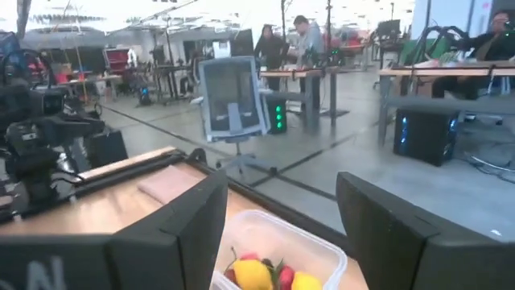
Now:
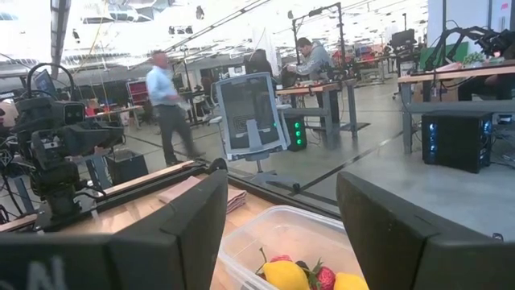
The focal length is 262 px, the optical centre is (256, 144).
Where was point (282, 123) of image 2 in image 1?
[263, 108]
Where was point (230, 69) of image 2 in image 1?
[215, 44]
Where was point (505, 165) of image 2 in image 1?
[465, 161]
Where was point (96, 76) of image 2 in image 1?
[70, 39]
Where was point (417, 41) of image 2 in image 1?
[401, 31]
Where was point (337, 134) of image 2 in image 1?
[317, 120]
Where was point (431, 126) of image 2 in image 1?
[404, 120]
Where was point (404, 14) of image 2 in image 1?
[392, 3]
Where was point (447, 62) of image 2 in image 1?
[426, 58]
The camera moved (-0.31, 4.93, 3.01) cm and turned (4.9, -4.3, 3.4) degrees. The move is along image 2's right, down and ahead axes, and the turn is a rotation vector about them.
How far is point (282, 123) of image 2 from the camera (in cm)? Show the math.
Match in image 1: (263, 108)
Lens distortion: small
With the camera's turn undone = (263, 108) rotated by (-4.9, 4.3, -3.4) degrees = (281, 130)
Parallax in y = 130 - 123 = 7 px, too small to triangulate
Estimated depth ≈ 240.9 cm
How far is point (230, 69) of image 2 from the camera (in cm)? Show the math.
Match in image 1: (215, 44)
Lens distortion: small
With the camera's turn undone = (215, 44) rotated by (-4.9, 4.3, -3.4) degrees = (231, 72)
Parallax in y = 72 - 69 = 3 px, too small to triangulate
Estimated depth ≈ 493.5 cm
